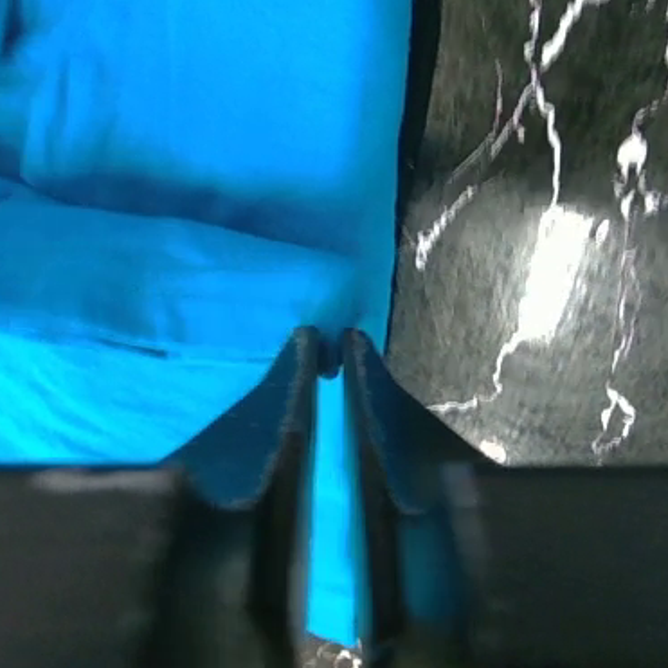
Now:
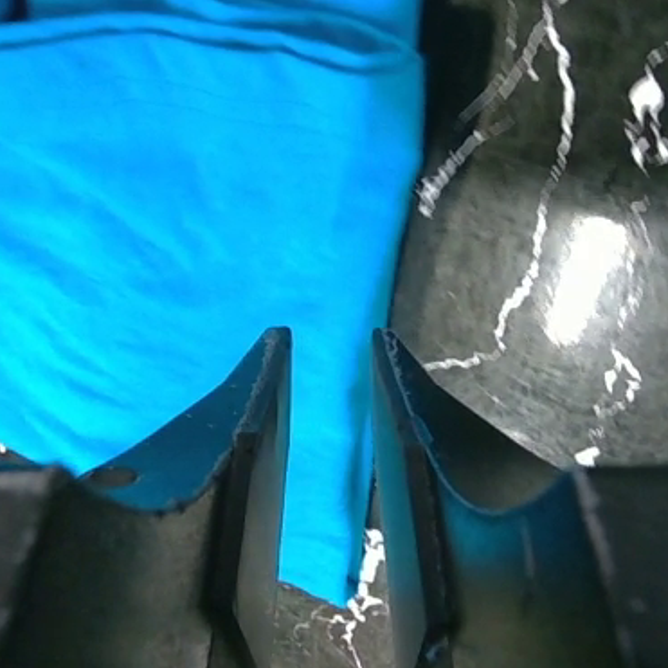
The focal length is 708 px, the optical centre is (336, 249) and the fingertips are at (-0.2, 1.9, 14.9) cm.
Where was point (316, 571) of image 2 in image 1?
[323, 613]
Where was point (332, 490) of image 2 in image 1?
[337, 546]
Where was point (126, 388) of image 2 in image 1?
[124, 444]
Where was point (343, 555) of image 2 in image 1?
[349, 601]
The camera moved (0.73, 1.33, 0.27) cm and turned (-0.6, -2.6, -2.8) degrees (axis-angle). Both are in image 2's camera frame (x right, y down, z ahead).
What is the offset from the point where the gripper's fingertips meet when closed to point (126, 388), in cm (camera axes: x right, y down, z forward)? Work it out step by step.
In image 1: (124, 444)
Lens distortion: small
Without the rotation = (124, 444) rotated by (0.6, 2.6, 2.8) degrees = (150, 424)
Parallax in y = 424 - 388 = 36 px
Pixels from centre = 424 - 249 = 175 px
Depth = (focal length * move down - pixels from centre * move ahead) / parallax = (708 * 1.33 - 175 * 0.27) / 36 = (941.64 - 47.25) / 36 = 894.39 / 36 = 24.8 cm
Right of the camera = (x - centre x) * depth / focal length = (126 - 336) * 24.8 / 708 = -7.4 cm
Down from the camera = (y - centre y) * depth / focal length = (388 - 249) * 24.8 / 708 = 4.9 cm
Offset = (right, down, depth) - fingertips = (-7.4, 4.9, 24.8) - (-0.2, 1.9, 14.9) = (-7.2, 3.0, 9.9) cm
Between the fingers? no
